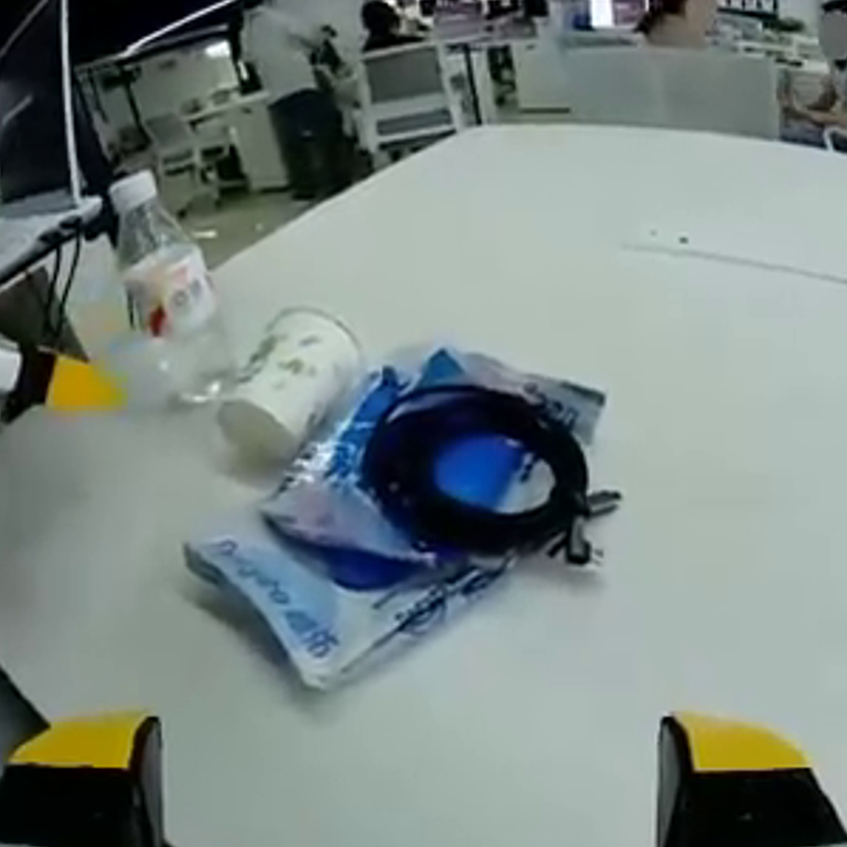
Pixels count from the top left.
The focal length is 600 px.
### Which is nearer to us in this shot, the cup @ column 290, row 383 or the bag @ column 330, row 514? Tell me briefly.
Going with the bag.

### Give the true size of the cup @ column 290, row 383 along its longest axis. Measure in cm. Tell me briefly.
Estimated 9.9 cm.

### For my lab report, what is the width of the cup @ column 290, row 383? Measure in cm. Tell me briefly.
5.6 cm wide.

